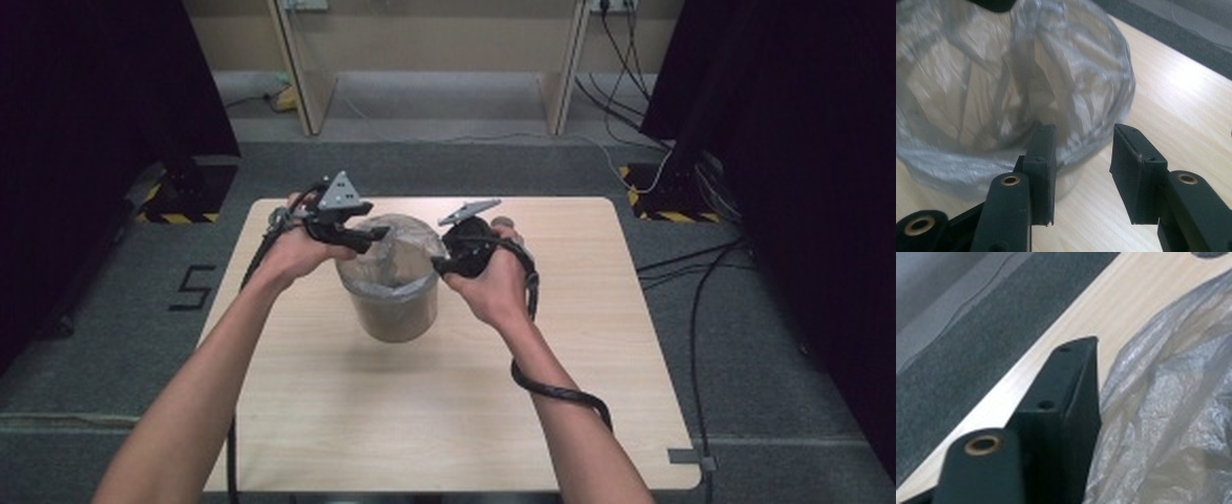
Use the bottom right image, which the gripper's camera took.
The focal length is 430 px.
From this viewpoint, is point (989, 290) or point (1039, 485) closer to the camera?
point (1039, 485)

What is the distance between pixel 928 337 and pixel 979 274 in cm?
31.3

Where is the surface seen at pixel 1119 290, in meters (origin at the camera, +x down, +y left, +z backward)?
(-0.086, -0.055, -0.411)

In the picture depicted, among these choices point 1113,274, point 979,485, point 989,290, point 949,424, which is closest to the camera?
point 979,485

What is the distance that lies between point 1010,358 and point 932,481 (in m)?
1.038

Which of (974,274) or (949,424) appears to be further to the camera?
(974,274)

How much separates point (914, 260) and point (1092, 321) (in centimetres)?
180.2

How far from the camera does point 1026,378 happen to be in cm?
40.0

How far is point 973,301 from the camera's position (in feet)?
5.438

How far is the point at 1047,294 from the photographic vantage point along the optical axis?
4.943ft

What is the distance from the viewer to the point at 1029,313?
1489 millimetres

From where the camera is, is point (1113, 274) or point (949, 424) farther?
point (949, 424)

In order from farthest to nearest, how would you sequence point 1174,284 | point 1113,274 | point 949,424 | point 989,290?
point 989,290 → point 949,424 → point 1113,274 → point 1174,284

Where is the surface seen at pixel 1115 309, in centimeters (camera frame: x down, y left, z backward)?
(-6.5, -4.9, -39.9)

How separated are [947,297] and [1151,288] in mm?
1463

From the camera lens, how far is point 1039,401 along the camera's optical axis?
0.079m

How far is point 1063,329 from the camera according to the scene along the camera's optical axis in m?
0.414

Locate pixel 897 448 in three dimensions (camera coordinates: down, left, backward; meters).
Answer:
(0.201, 0.473, -1.388)

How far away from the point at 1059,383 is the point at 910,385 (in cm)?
152.0

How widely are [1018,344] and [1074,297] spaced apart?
0.241 meters

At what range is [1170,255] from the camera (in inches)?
16.02

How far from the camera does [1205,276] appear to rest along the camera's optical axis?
0.372 metres

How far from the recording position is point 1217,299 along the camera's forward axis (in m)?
0.145
